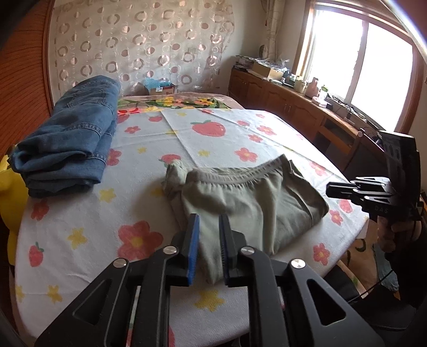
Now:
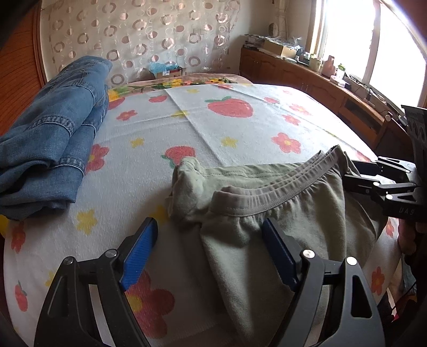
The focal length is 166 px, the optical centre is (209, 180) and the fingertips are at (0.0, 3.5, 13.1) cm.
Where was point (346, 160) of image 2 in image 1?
[290, 164]
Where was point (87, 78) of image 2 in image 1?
[107, 98]
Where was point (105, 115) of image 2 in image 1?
[116, 128]
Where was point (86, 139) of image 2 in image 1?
[107, 143]
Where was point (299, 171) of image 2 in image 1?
[248, 171]
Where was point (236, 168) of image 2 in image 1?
[206, 168]
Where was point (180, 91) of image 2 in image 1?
[172, 114]
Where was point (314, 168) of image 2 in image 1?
[259, 169]
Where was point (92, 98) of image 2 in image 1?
[112, 115]
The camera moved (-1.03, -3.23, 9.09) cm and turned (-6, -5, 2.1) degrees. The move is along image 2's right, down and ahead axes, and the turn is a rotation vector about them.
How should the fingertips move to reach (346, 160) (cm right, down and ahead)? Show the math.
Match in image 1: (290, 164)
Lens distortion: too large to triangulate
Depth by eye ≈ 14.4 cm
Right of the camera ≈ 16.2 cm
Down from the camera ≈ -2.5 cm
From the fingertips = (right, down, depth) - fingertips = (16.2, -2.5, 14.4) - (0.0, 3.5, 13.1) = (16.2, -6.0, 1.3) cm
Would closing now pinch that exact spot? no
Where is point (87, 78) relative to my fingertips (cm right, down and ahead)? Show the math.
Match in image 1: (107, 98)
Lens distortion: too large to triangulate
Depth by eye ≈ 13.8 cm
Right of the camera ≈ -15.8 cm
Down from the camera ≈ -13.3 cm
From the fingertips = (right, down, depth) - fingertips = (-15.8, -13.3, 13.8) - (0.0, 3.5, 13.1) = (-15.8, -16.8, 0.7) cm
Would closing now pinch that exact spot? no
